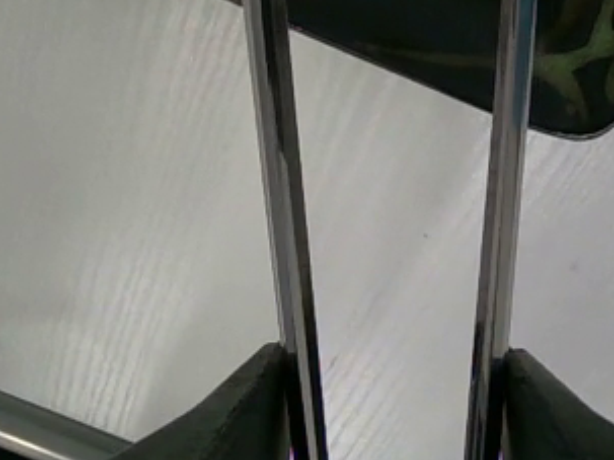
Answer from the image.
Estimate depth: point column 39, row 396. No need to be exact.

about 32 cm

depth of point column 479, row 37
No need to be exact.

about 19 cm

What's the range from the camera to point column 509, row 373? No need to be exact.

about 13 cm

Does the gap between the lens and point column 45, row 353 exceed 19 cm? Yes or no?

yes

